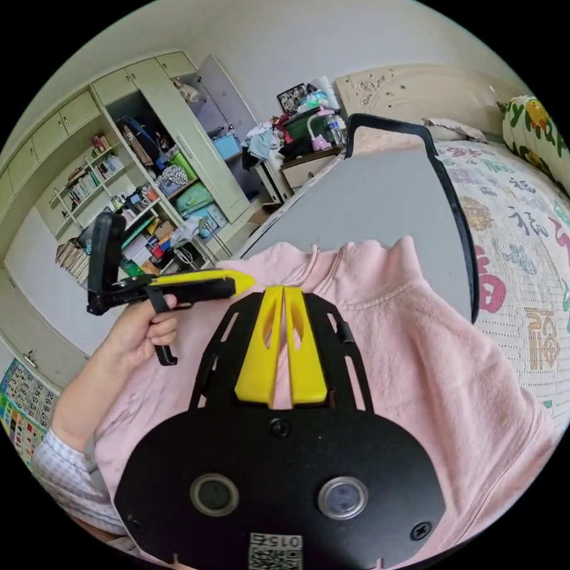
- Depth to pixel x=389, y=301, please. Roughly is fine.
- Pixel x=389, y=301 sits about 165 mm away.
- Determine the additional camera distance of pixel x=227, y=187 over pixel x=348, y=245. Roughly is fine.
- Pixel x=227, y=187 is 1739 mm farther back.
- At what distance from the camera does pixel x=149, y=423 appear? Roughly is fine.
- It's roughly 190 mm from the lens.
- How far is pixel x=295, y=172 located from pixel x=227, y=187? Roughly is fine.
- Close to 1043 mm.
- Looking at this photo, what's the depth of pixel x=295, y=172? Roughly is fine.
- 1374 mm from the camera.
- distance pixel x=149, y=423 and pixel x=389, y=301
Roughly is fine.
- My estimate is 403 mm.
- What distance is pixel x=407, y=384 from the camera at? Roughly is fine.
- 117 mm or so.
